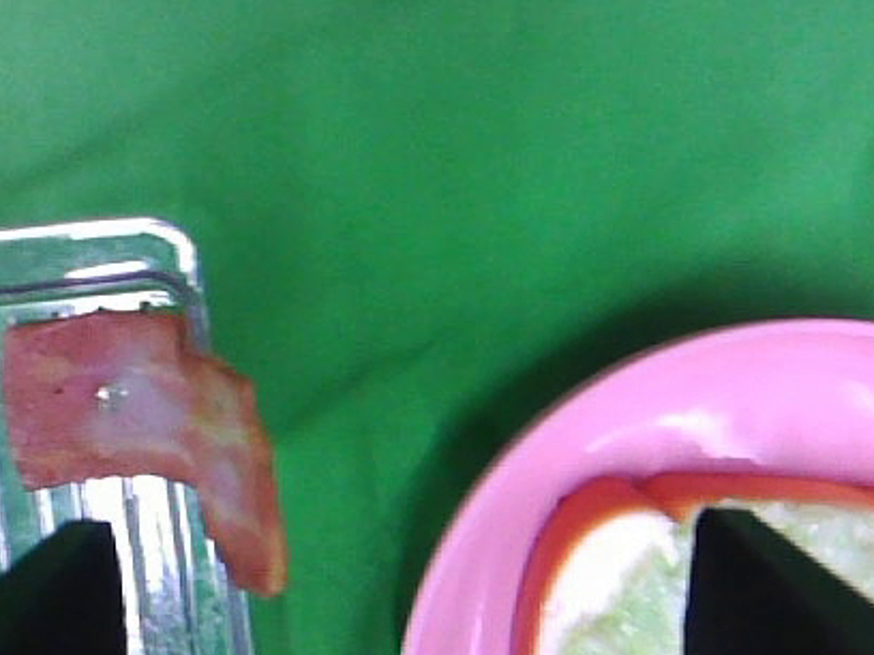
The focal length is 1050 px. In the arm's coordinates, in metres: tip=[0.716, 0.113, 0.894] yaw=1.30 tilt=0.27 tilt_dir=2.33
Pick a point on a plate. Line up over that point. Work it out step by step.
Plate: pixel (851, 401)
Going straight down, the gripper lands at: (306, 351)
Gap right in the picture ≈ 0.142 m
Gap up in the picture ≈ -0.011 m
Picture right, in the arm's axes = (cos(yaw), sin(yaw)) = (cos(1.30), sin(1.30)) = (0.267, 0.964)
Picture up, in the arm's axes = (-sin(yaw), cos(yaw)) = (-0.964, 0.267)
Move = gap right × picture right + gap up × picture up = 0.142 × (0.267, 0.964) + (-0.011) × (-0.964, 0.267) = (0.049, 0.134) m
New position = tip + move = (0.716, 0.113) + (0.049, 0.134) = (0.765, 0.247) m
Distance to move = √(0.049² + 0.134²) = 0.143 m
Lined up before the move (within 0.02 m)? 0.143 ≥ 0.02, so no
